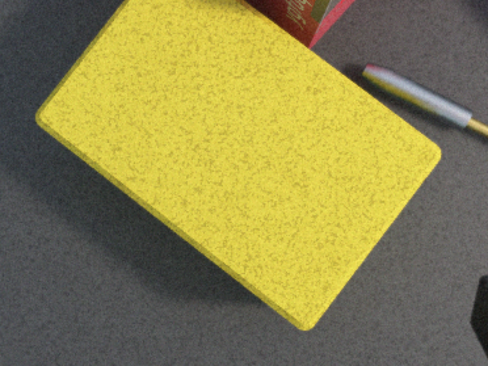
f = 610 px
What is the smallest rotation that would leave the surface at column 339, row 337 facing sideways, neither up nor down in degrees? 90 deg.
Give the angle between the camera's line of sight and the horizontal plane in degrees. 89 deg.
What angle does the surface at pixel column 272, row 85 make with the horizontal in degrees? 0 deg.
